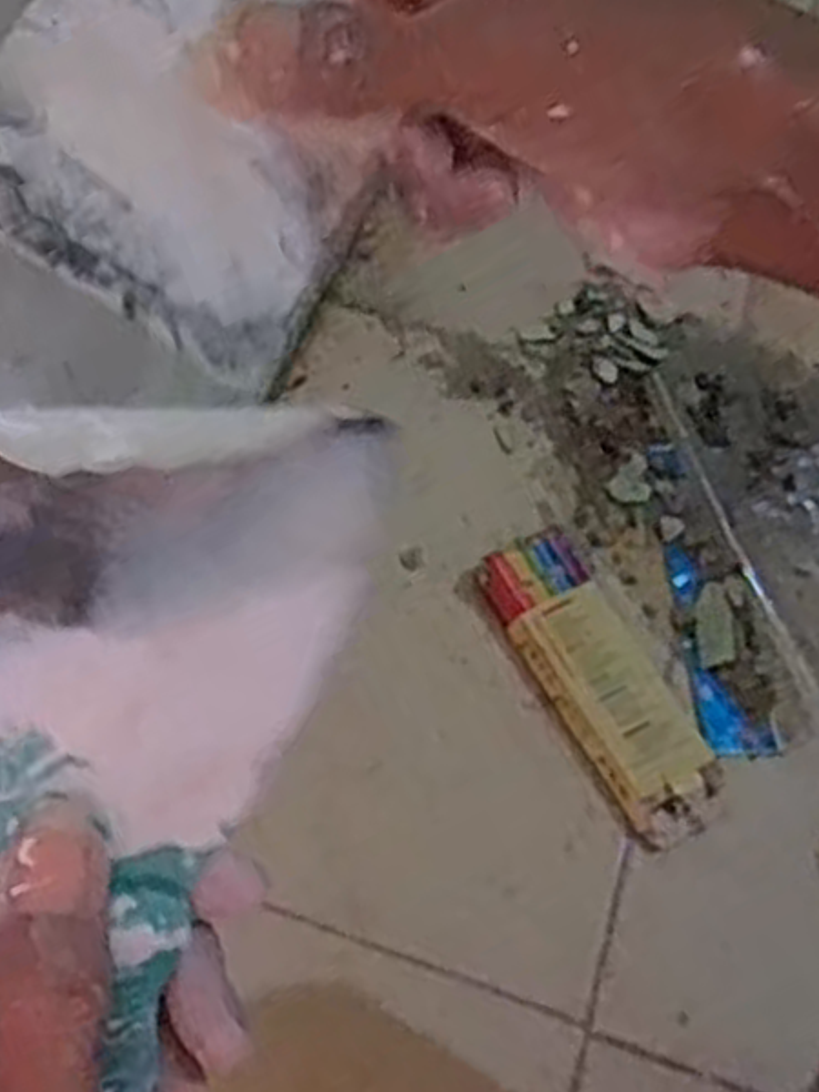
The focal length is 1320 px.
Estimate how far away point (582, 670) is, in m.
0.72
